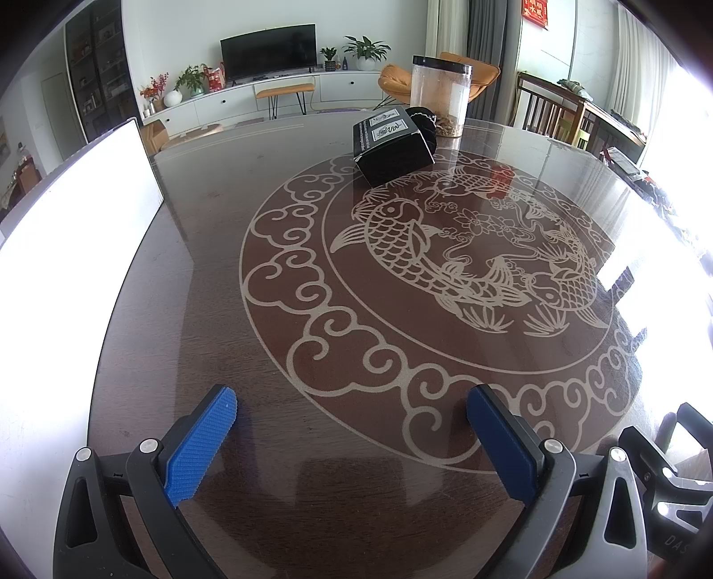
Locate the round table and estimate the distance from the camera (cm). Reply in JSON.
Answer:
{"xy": [214, 276], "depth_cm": 15.6}

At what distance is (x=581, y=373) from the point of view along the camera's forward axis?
114 mm

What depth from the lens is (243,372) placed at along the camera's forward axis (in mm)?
120

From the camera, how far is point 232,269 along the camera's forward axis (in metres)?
0.16

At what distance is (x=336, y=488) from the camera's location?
91mm

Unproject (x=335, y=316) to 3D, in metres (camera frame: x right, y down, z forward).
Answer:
(-0.007, 0.004, 0.138)

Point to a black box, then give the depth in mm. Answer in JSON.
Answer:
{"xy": [392, 147], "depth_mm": 180}

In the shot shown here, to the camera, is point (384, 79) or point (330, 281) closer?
point (330, 281)

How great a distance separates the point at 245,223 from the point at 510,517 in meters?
0.24

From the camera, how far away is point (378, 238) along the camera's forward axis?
0.17m

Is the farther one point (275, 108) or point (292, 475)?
point (275, 108)

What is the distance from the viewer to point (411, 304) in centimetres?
14.2

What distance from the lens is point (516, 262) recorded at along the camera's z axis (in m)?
0.16

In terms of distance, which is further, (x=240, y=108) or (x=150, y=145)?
(x=240, y=108)

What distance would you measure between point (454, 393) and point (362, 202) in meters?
0.15

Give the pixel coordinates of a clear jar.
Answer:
(441, 94)

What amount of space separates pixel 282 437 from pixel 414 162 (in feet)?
0.67

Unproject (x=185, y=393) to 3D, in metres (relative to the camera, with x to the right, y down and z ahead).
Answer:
(-0.080, 0.041, 0.112)

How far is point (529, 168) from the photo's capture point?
0.28 metres

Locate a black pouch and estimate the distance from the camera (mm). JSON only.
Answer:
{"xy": [426, 123], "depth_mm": 239}

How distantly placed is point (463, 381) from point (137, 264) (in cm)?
23.6
